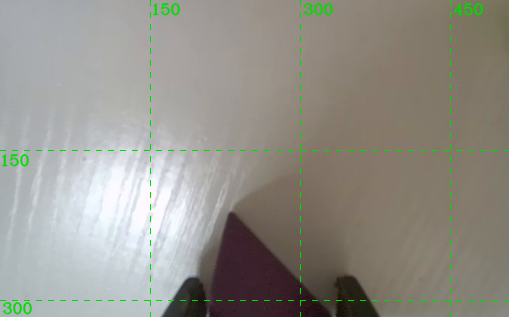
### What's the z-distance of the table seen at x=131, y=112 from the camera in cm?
9.0 cm

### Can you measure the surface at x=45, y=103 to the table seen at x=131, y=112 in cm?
2.1 cm

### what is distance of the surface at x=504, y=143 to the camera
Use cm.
9.0 cm

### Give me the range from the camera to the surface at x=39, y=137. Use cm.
9.3 cm

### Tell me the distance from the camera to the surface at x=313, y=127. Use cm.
9.0 cm

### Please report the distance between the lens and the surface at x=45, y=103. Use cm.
8.9 cm

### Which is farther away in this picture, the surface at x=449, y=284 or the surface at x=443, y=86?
the surface at x=449, y=284

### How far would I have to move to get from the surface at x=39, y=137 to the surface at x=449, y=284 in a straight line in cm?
11.4 cm

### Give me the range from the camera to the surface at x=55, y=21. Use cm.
8.1 cm

